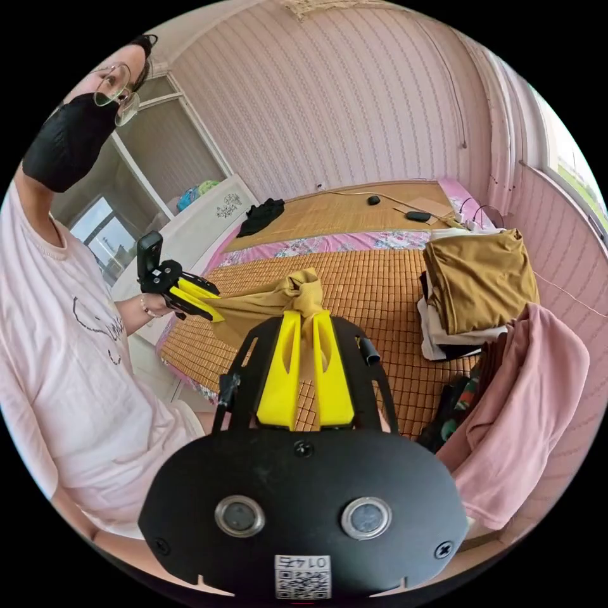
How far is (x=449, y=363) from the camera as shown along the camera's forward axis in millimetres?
457

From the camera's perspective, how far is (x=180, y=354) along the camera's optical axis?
1.01 meters

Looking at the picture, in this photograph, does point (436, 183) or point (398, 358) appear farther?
point (436, 183)

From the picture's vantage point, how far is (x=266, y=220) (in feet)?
5.30

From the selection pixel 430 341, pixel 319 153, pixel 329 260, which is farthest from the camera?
pixel 319 153

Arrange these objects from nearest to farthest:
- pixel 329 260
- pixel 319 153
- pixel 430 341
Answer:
1. pixel 430 341
2. pixel 329 260
3. pixel 319 153

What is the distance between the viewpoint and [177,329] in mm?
1204

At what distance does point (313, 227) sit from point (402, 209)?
0.66 m

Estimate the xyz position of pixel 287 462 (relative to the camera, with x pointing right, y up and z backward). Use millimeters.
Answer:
(-4, -44, -41)

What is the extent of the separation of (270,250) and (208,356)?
84.6 cm

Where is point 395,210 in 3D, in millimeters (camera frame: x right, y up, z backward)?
(643, 691, -1023)

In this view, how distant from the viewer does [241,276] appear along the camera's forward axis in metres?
1.21

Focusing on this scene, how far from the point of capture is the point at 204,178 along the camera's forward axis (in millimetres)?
1701

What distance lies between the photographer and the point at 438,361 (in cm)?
47.8

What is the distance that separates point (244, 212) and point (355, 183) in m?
1.28

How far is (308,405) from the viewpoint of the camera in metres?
0.56

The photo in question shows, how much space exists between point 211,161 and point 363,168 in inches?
68.92

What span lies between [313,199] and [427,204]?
3.507 ft

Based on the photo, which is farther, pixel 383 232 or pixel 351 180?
pixel 351 180

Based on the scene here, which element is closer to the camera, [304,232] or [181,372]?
[181,372]

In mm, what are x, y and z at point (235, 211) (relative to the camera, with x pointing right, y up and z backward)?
(-759, 1135, -1773)

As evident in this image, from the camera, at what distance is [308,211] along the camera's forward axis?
1442mm

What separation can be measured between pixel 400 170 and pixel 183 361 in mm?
2361
